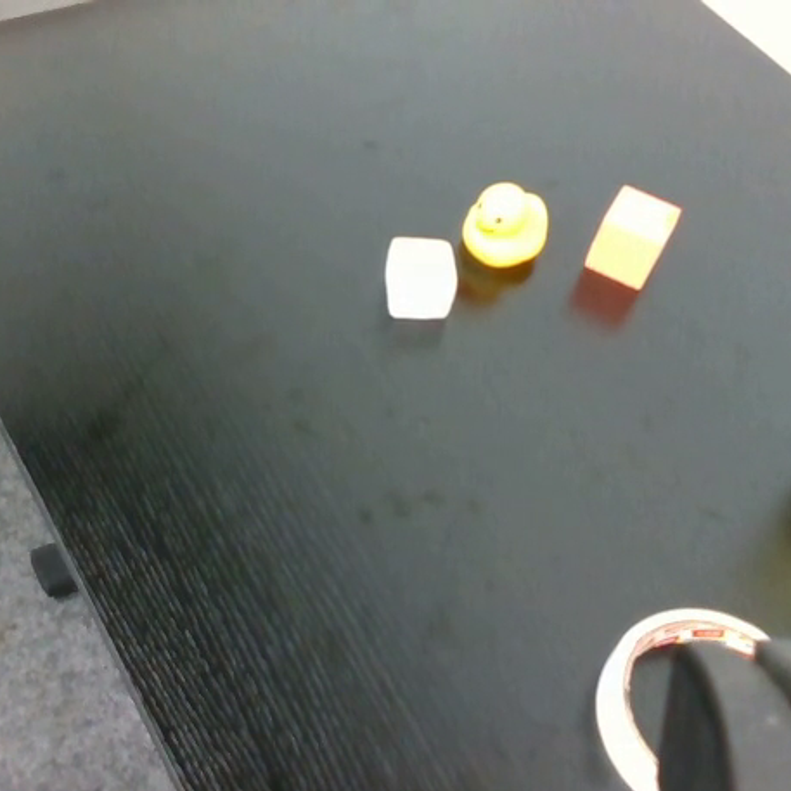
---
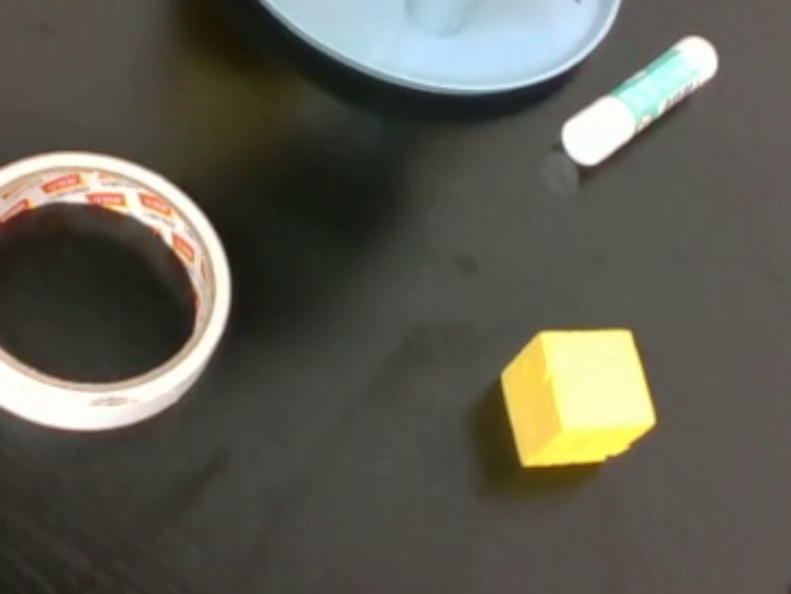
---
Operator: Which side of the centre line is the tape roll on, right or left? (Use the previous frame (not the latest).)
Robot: Right.
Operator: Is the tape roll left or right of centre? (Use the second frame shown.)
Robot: Left.
